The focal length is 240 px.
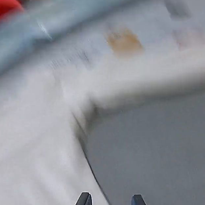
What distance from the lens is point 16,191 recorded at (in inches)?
13.70

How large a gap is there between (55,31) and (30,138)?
380 millimetres

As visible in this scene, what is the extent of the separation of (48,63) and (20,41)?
177mm

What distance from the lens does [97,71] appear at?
49.5 cm

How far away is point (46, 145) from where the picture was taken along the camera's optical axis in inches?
15.73

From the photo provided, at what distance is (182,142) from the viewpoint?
0.991 ft

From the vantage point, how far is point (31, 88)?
1.821 ft

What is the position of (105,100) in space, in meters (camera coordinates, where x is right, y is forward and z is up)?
(0.004, 0.421, 0.004)

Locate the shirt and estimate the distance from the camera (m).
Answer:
[8,158], 0.414 m

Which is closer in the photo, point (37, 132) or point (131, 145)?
point (131, 145)

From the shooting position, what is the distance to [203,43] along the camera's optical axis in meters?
0.43

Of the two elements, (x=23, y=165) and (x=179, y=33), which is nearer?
(x=23, y=165)

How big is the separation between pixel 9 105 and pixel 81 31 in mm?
283

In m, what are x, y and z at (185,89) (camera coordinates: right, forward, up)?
(0.128, 0.367, 0.023)

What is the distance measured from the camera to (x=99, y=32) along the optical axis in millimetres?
619

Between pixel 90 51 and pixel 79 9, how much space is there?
297 mm

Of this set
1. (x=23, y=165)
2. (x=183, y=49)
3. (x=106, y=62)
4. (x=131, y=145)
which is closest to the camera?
(x=131, y=145)

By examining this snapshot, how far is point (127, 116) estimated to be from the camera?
37.2 cm
